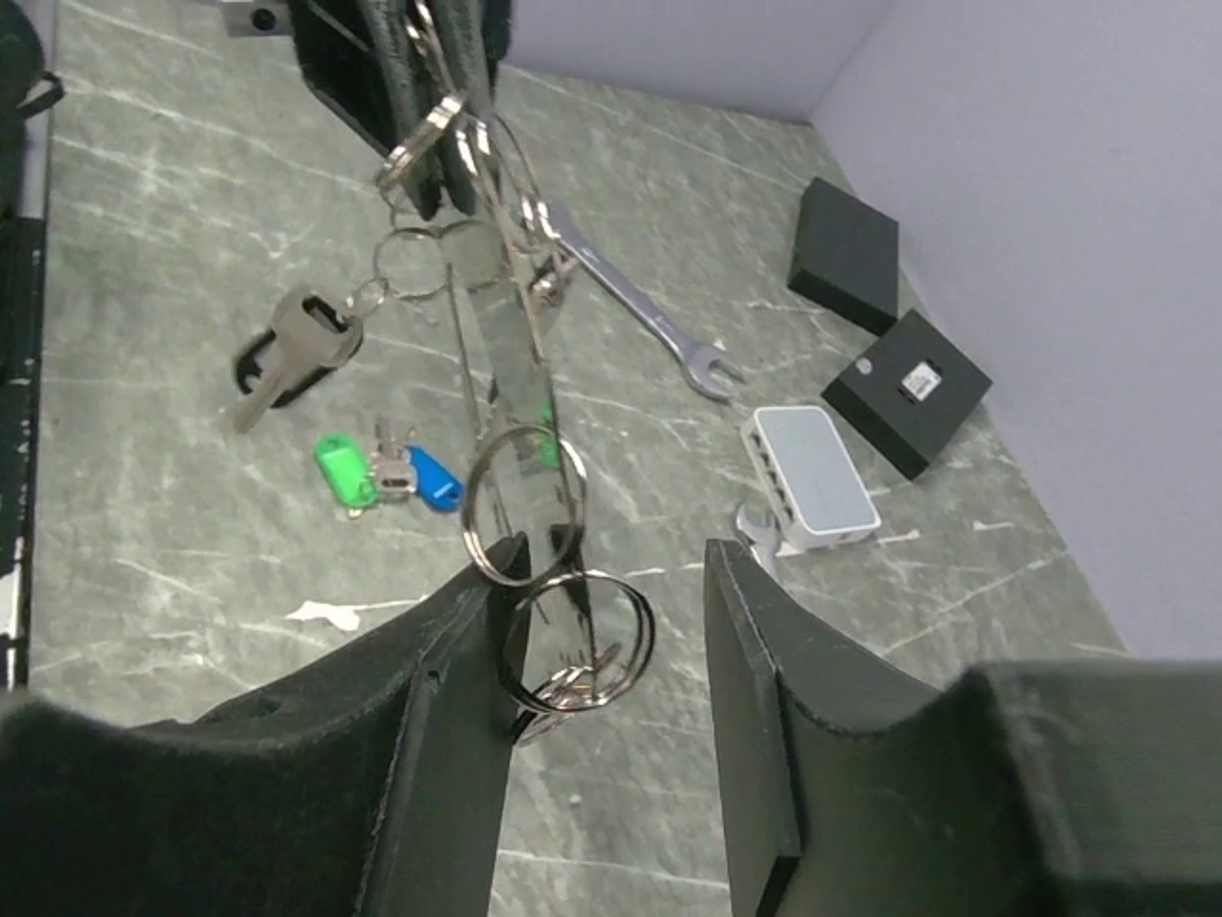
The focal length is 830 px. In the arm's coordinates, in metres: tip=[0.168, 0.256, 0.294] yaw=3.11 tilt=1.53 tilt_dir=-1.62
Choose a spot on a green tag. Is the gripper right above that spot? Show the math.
Green tag: at (346, 467)
Going straight down, the gripper lands at: (374, 866)
Gap right in the picture ~ -0.054 m
Gap up in the picture ~ 0.193 m
Picture right, in the arm's axes = (cos(yaw), sin(yaw)) = (cos(3.11), sin(3.11)) = (-1.000, 0.032)
Picture up, in the arm's axes = (-sin(yaw), cos(yaw)) = (-0.032, -1.000)
Move = gap right * picture right + gap up * picture up = -0.054 * (-1.000, 0.032) + 0.193 * (-0.032, -1.000) = (0.048, -0.195) m
New position = tip + move = (0.168, 0.256) + (0.048, -0.195) = (0.216, 0.061) m
Length of the move = sqrt(0.048**2 + (-0.195)**2) = 0.201 m
Lined up (within 0.02 m)? 0.201 >= 0.02, so no
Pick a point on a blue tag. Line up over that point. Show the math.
Blue tag: at (436, 482)
Going straight down, the gripper lands at: (374, 866)
Gap right in the picture ~ -0.006 m, ignoring height (the point only appears right of the landing spot because of the viewpoint)
Gap up in the picture ~ 0.197 m
Picture right, in the arm's axes = (cos(yaw), sin(yaw)) = (cos(3.11), sin(3.11)) = (-1.000, 0.032)
Picture up, in the arm's axes = (-sin(yaw), cos(yaw)) = (-0.032, -1.000)
Move = gap right * picture right + gap up * picture up = -0.006 * (-1.000, 0.032) + 0.197 * (-0.032, -1.000) = (0.000, -0.197) m
New position = tip + move = (0.168, 0.256) + (0.000, -0.197) = (0.168, 0.059) m
Length of the move = sqrt(0.000**2 + (-0.197)**2) = 0.197 m
Lined up to begin with (within 0.02 m)? 0.197 >= 0.02, so no
